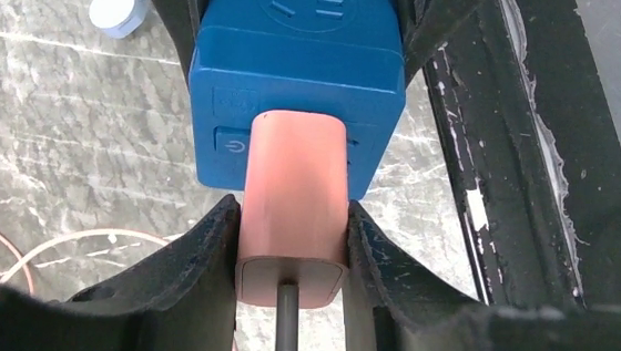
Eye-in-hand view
Input: Estimate the camera's range to point [125, 234]. I need it in metres. Just the number.
Output: 0.362
Input: camera to point [70, 121] distance pls
I need it in metres. Just the number.
Output: 0.370
Input: Tell me how far it is between point [479, 93] and point [125, 234]. I need it in metres. Just the number.
Output: 0.285
